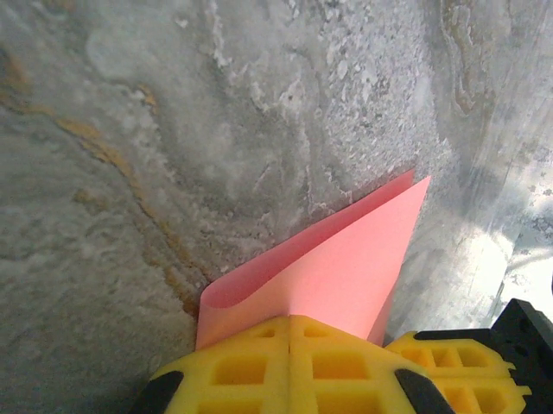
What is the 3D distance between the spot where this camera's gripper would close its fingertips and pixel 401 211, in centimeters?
6.7

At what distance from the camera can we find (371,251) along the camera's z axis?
0.121 m

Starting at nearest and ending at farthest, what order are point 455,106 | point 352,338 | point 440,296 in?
point 352,338 < point 455,106 < point 440,296

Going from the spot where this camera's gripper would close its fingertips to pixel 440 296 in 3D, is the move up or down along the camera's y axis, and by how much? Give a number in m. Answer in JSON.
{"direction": "down", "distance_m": 0.027}

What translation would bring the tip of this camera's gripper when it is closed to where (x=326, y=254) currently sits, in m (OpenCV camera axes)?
(0.012, -0.022, 0.003)

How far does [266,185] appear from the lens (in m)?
0.071

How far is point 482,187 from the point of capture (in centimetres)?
22.6

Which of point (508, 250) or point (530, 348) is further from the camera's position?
point (508, 250)

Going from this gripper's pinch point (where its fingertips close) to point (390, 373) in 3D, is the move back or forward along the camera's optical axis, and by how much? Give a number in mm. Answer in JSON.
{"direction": "back", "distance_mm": 32}

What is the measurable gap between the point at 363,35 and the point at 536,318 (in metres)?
0.160

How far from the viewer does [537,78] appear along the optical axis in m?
0.245

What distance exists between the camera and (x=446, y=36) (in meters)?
0.113

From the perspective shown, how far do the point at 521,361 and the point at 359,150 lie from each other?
0.123 meters

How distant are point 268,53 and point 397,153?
0.218 feet

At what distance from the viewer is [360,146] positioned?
0.094 meters

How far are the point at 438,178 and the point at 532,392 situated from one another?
0.090 m

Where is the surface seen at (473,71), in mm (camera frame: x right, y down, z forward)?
(81, -58, 141)

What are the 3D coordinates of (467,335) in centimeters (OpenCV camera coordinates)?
(8.7, 5.9, 15.6)

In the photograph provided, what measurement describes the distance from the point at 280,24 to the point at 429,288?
190 millimetres

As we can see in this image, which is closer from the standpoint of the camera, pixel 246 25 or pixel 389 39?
pixel 246 25

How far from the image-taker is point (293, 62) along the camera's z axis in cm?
6.6

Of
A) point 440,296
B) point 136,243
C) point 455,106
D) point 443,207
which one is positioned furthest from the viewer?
point 440,296

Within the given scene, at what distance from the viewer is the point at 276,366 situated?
65 millimetres

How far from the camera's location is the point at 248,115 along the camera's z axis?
0.062 meters

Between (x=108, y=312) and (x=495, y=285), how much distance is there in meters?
0.589

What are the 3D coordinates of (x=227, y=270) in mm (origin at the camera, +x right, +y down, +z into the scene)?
(-11, 13, 70)
